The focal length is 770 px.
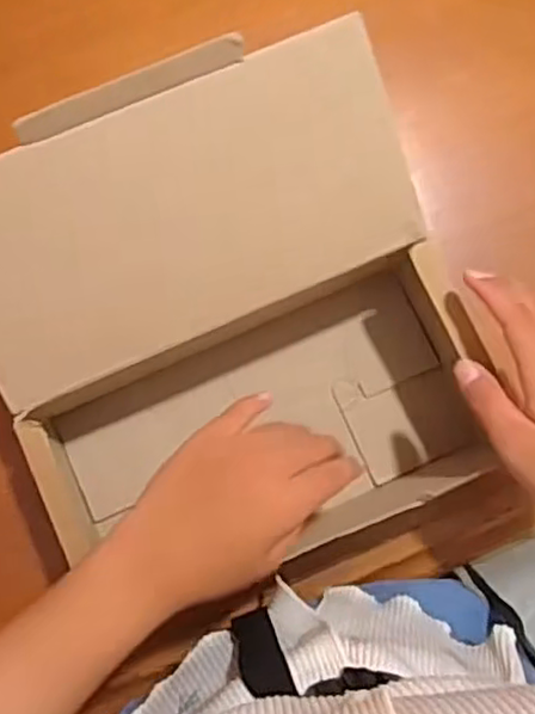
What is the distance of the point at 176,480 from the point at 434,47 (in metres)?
0.388

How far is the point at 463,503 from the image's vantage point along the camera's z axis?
566mm

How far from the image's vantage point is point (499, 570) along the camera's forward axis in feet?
4.245

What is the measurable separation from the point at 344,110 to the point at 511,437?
0.202 metres

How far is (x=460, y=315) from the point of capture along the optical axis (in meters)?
0.468

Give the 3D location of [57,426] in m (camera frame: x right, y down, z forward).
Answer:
(-0.147, 0.047, 0.537)

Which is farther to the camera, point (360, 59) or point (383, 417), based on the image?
point (383, 417)

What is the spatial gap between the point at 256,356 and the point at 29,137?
0.736 ft

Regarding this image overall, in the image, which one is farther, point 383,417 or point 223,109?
point 383,417

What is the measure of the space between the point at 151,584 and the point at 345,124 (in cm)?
26.8

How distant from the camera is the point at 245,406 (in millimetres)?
440

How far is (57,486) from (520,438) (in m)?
0.260

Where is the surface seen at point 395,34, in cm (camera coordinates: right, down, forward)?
(9.8, -24.9, 58.3)

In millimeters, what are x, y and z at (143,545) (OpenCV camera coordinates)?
(-62, 92, 385)

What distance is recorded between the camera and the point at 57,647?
1.170ft

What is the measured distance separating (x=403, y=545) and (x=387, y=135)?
0.281m

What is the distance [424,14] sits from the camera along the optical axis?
58.3 cm

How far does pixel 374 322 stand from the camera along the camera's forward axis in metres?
0.559

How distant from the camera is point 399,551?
0.549 metres

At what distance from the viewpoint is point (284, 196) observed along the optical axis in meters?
0.441
